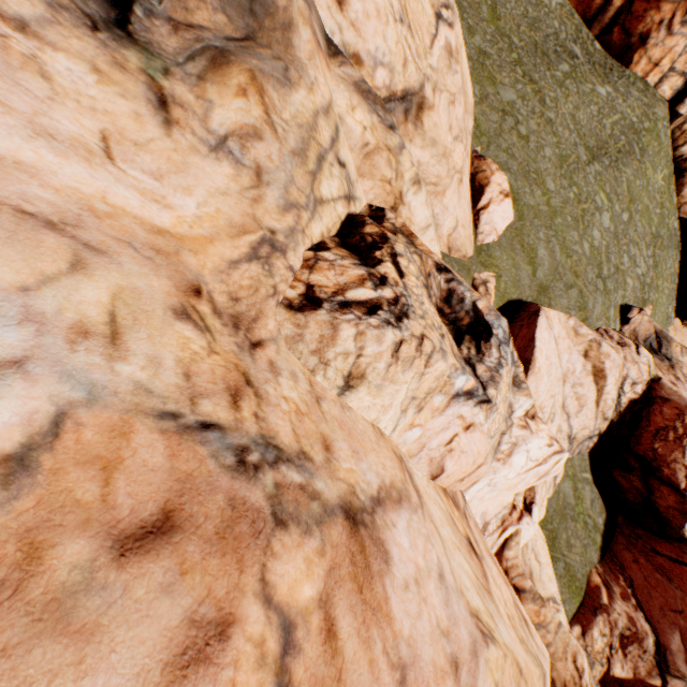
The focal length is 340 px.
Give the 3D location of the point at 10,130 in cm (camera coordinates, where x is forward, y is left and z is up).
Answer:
(306, 297, 190)

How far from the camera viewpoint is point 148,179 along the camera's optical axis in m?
4.16

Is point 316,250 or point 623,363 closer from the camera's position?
point 316,250

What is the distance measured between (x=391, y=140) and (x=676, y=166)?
143ft

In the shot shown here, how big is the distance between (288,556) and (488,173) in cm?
1578

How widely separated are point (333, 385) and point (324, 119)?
536 cm

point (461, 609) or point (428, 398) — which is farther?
point (428, 398)

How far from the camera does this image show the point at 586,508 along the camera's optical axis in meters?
15.2

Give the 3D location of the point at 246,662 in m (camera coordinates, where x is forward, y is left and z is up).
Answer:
(1.78, 0.50, -1.66)

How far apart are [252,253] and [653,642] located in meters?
18.6

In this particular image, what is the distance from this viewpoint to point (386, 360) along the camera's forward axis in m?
4.86

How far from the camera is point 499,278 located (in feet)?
43.2

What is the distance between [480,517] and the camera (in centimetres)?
986

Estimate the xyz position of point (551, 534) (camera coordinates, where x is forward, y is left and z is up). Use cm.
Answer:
(1337, -808, -741)

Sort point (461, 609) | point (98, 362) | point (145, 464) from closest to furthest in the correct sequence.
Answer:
1. point (145, 464)
2. point (98, 362)
3. point (461, 609)

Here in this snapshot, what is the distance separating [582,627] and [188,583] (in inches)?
641

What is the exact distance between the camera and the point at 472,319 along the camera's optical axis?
6.98 metres

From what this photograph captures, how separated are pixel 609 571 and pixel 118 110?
815 inches

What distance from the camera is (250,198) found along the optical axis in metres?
5.06

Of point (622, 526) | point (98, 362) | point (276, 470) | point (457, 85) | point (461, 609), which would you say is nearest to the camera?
point (98, 362)

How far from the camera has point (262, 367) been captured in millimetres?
3824

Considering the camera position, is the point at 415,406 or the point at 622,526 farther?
the point at 622,526

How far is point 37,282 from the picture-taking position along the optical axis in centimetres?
252
